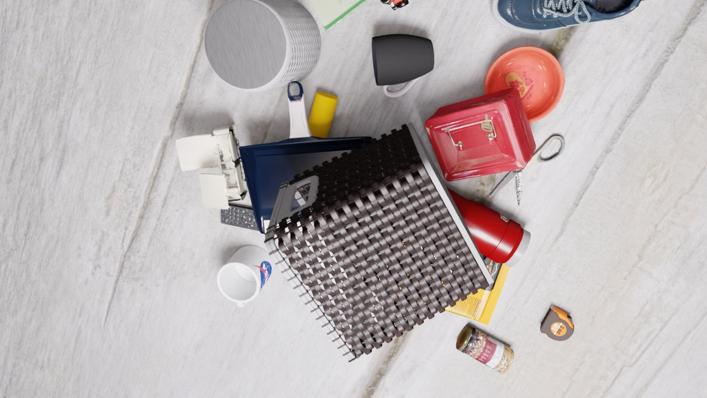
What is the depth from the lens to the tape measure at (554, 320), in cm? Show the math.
Opposite edges: (544, 317), (573, 332)
True span parallel to the image plane ≈ 6.6 cm
Span in pixels = sqrt((573 - 544)^2 + (332 - 317)^2) = 33 px
Focal length ≈ 510 px
Depth = focal length * true span / span in pixels = 510 * 6.6 / 33 = 102.0 cm
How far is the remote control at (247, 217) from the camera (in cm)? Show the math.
Opposite edges: (219, 211), (269, 221)
True span parallel to the image plane ≈ 10.6 cm
Span in pixels = sqrt((269 - 219)^2 + (221 - 211)^2) = 51 px
Depth = focal length * true span / span in pixels = 510 * 10.6 / 51 = 106.0 cm
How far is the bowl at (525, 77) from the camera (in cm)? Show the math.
Opposite edges: (496, 59), (559, 100)
True span parallel to the image plane ≈ 13.1 cm
Span in pixels = sqrt((559 - 496)^2 + (100 - 59)^2) = 75 px
Depth = focal length * true span / span in pixels = 510 * 13.1 / 75 = 89.1 cm
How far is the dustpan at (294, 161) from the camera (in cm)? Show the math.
Opposite edges: (260, 232), (369, 137)
True span parallel to the image plane ≈ 26.2 cm
Span in pixels = sqrt((369 - 260)^2 + (232 - 137)^2) = 145 px
Depth = focal length * true span / span in pixels = 510 * 26.2 / 145 = 92.2 cm
